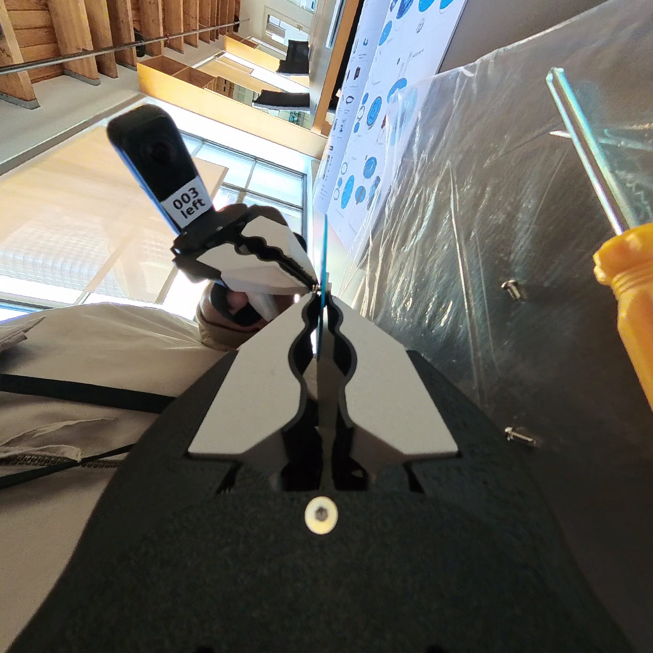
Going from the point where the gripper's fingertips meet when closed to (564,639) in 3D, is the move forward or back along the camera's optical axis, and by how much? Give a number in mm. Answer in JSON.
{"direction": "back", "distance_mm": 115}

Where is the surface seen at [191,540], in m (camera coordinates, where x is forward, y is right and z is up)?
(0.047, -0.023, -0.036)

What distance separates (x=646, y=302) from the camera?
0.06m

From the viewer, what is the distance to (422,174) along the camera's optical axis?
17.7 centimetres

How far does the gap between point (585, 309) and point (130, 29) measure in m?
6.22

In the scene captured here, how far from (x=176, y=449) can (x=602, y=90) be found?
0.525ft

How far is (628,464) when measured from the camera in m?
0.06

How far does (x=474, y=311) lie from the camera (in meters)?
0.12

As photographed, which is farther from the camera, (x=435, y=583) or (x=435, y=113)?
(x=435, y=113)

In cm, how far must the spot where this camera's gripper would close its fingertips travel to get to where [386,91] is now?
25.7

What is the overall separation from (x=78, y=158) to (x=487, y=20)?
3.65 meters

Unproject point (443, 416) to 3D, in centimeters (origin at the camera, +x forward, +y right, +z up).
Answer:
(7.2, 3.1, -2.4)

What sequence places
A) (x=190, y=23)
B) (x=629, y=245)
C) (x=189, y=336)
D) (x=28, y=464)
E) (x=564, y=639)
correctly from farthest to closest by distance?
(x=190, y=23)
(x=189, y=336)
(x=28, y=464)
(x=629, y=245)
(x=564, y=639)

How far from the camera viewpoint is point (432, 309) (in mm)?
144

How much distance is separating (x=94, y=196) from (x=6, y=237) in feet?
2.42

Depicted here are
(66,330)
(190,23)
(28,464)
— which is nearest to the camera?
(28,464)

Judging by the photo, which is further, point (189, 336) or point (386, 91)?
point (189, 336)

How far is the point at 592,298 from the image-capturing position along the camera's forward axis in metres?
0.08

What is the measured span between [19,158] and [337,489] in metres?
3.43

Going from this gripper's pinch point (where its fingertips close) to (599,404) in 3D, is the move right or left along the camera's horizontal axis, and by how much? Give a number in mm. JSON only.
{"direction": "right", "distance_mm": 72}

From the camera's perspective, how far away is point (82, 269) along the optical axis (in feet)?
6.42

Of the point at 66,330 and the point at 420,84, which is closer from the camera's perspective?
the point at 420,84

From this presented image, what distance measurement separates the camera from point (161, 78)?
368.8cm

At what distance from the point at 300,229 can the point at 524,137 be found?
3764mm

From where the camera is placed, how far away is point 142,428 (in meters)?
0.24

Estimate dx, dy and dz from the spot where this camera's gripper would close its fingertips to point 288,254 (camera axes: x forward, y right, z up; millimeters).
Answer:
(18, -23, 29)

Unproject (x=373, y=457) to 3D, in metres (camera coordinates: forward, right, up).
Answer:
(0.068, 0.012, -0.033)
